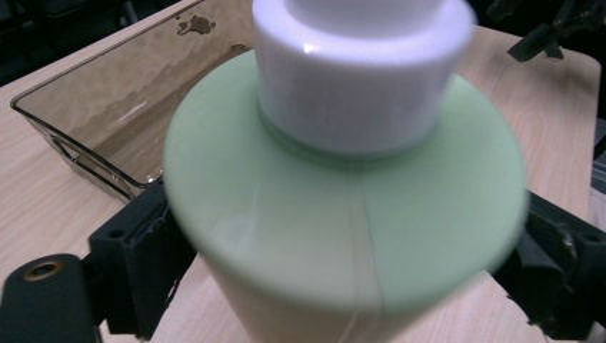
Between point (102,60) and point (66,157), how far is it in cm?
Approx. 9.2 cm

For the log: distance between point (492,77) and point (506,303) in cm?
Approx. 29.3 cm

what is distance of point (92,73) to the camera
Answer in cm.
Approx. 27.4 cm

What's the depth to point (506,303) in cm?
Approx. 22.1 cm

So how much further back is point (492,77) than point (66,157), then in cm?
Approx. 13.3 cm

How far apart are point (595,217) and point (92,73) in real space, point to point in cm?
Approx. 51.1 cm

